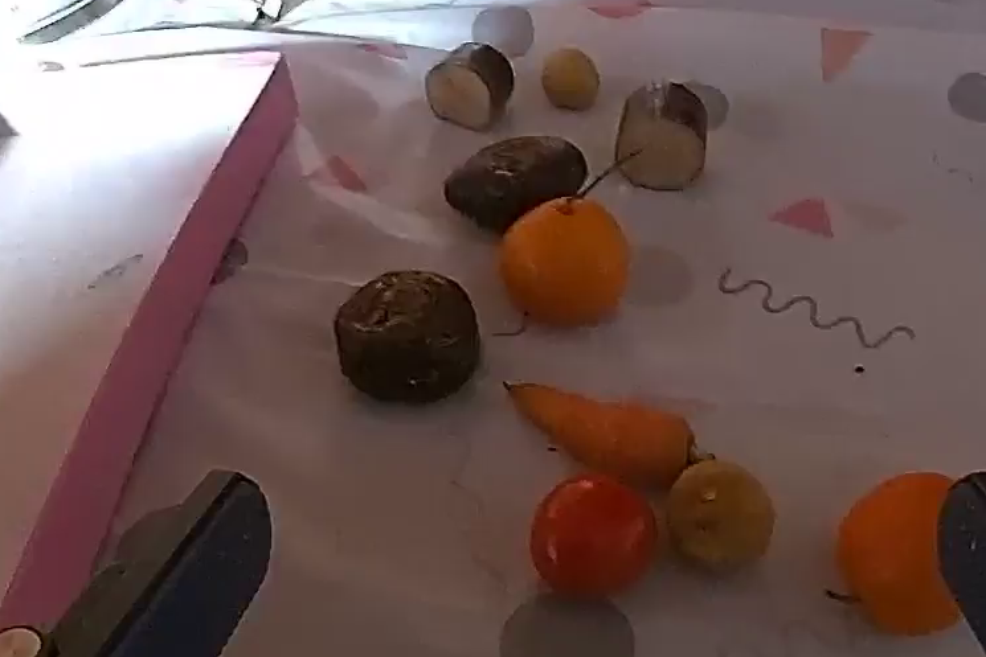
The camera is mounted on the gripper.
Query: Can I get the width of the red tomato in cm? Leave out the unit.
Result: 2.9
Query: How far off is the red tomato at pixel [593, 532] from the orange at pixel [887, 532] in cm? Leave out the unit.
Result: 6.6
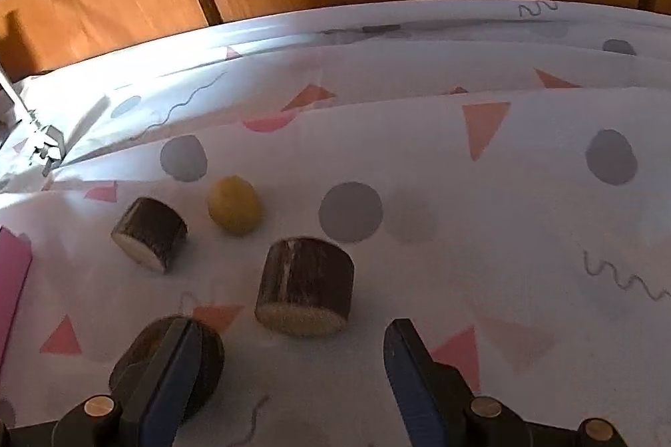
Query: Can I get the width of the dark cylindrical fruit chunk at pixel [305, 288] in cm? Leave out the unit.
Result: 3.3
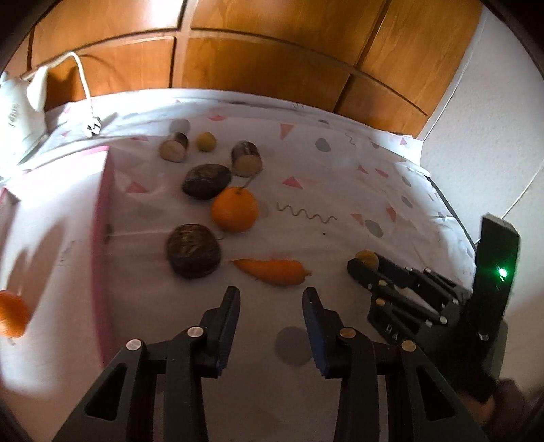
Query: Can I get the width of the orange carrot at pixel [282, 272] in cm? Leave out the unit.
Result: 1.8
